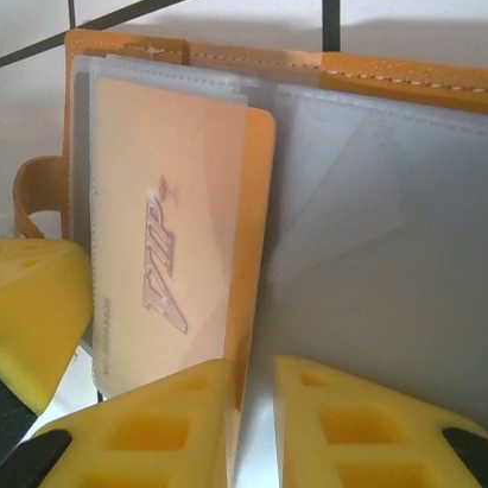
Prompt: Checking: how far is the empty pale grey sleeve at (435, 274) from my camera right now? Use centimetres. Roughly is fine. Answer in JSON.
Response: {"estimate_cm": 7}

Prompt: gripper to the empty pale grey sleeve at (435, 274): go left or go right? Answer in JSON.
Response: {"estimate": "right"}

